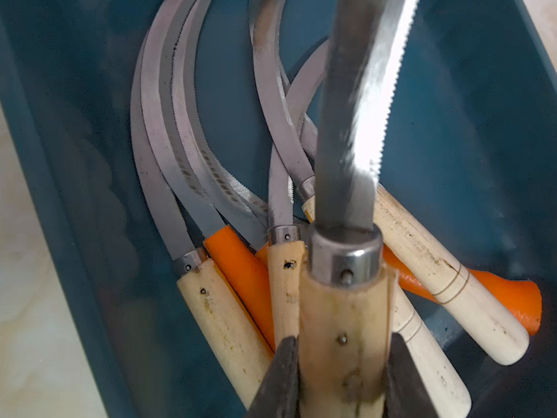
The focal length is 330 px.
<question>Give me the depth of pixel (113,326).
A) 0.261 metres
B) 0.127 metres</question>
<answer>B</answer>
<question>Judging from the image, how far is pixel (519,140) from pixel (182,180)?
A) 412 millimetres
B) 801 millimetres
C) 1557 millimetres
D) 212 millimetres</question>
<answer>D</answer>
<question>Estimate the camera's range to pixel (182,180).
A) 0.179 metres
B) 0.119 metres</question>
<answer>A</answer>
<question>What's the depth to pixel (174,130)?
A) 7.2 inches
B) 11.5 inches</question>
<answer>A</answer>
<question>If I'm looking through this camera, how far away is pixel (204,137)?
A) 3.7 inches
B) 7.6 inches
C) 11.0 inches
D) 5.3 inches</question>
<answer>B</answer>
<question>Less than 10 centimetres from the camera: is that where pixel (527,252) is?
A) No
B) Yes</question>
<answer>A</answer>
